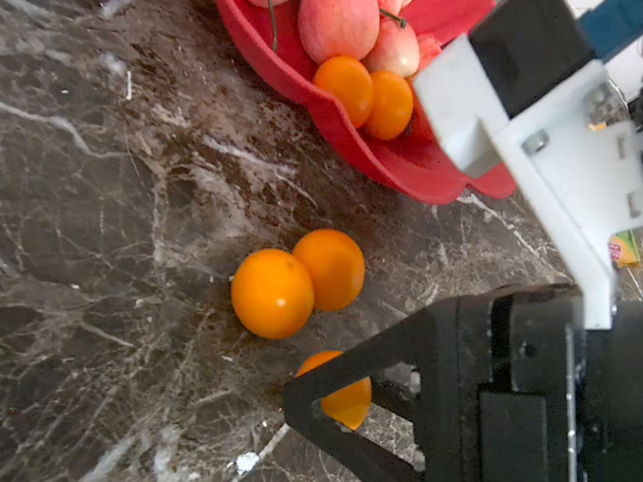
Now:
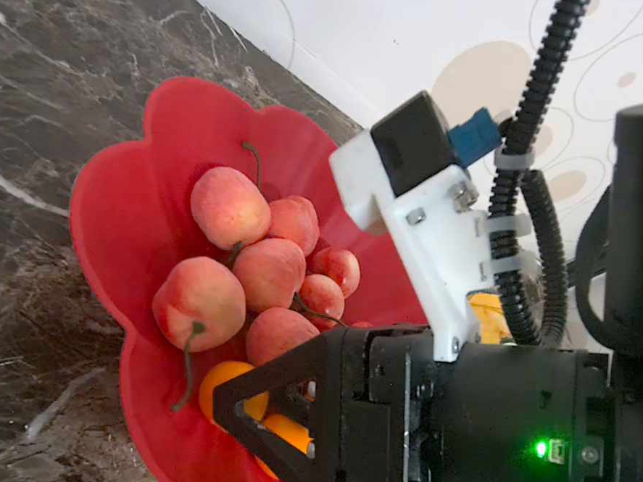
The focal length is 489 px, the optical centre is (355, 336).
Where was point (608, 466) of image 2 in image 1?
moved
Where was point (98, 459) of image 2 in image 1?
[171, 62]
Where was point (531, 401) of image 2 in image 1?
moved
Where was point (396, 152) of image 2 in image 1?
moved
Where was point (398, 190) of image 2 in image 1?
moved
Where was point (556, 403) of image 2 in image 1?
moved
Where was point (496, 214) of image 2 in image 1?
moved
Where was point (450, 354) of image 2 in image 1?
moved
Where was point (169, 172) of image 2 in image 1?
out of view
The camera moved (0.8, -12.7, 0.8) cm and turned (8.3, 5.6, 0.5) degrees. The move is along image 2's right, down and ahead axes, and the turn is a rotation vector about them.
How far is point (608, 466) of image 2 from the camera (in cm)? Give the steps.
In image 1: it moved, so can't triangulate
Estimated depth ≈ 14.6 cm
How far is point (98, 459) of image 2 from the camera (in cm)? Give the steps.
In image 1: (171, 62)
Lens distortion: small, but non-square pixels can throw off triangulation
Estimated depth ≈ 20.6 cm
